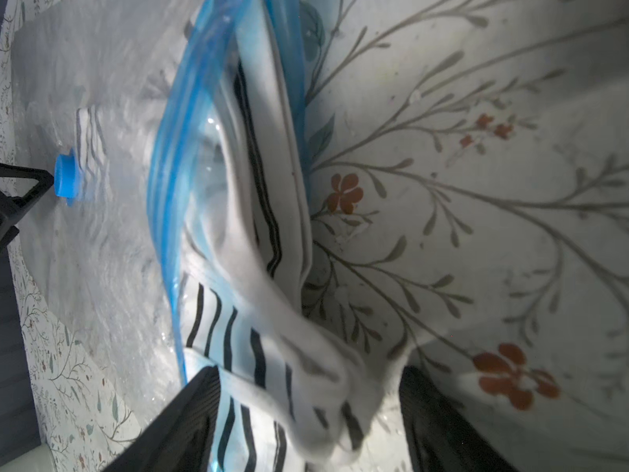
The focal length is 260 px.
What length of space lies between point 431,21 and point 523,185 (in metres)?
0.054

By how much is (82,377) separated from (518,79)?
44.8cm

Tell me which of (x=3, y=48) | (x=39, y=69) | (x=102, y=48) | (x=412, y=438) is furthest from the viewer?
(x=3, y=48)

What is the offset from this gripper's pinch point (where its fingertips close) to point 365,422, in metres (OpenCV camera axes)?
(0.020, 0.020, 0.010)

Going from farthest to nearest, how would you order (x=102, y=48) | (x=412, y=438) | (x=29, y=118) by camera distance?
(x=29, y=118) → (x=102, y=48) → (x=412, y=438)

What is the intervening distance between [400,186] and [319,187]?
34mm

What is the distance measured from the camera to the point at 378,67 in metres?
0.092

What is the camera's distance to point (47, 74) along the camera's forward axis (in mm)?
272

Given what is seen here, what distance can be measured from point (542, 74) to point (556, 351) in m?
0.070

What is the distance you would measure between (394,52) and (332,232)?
63mm

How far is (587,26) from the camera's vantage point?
0.210 feet

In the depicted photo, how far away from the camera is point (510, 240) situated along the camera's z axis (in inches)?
3.03

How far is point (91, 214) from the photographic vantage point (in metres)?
0.238

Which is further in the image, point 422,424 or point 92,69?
point 92,69

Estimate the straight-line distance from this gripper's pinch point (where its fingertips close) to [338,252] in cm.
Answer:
4.6

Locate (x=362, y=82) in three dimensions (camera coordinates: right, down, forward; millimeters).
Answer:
(17, -52, 96)

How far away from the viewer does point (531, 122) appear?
7.2 cm

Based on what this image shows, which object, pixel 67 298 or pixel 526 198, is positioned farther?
pixel 67 298

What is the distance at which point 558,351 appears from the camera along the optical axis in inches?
2.89

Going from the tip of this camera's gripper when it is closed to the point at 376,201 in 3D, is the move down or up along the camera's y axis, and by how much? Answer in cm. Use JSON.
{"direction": "up", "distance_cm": 6.1}

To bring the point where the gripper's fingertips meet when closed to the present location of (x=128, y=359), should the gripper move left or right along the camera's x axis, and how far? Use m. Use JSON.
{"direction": "left", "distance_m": 0.162}

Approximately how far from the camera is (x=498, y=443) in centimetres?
8.3

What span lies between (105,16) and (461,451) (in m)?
0.288

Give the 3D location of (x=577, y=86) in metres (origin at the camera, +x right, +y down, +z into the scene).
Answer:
(0.066, -0.035, 0.066)

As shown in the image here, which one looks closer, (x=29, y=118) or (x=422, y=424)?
(x=422, y=424)

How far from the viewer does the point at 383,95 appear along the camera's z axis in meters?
0.092

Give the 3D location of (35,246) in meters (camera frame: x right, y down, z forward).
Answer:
(-0.398, 0.014, 0.373)
